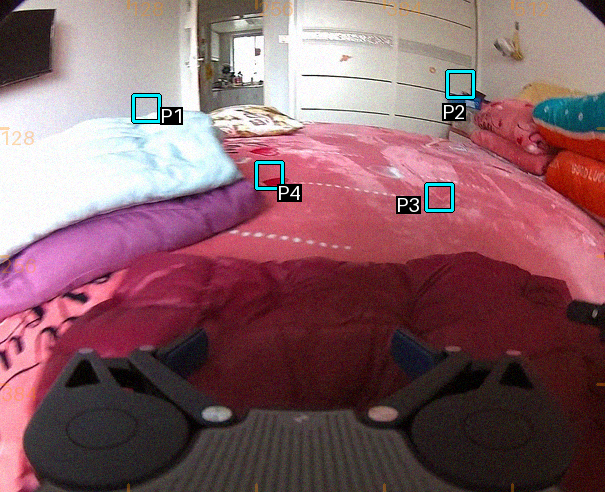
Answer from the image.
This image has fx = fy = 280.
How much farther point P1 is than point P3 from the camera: 129.5 centimeters.
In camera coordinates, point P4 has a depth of 52.7 centimeters.
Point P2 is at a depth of 177.2 centimeters.
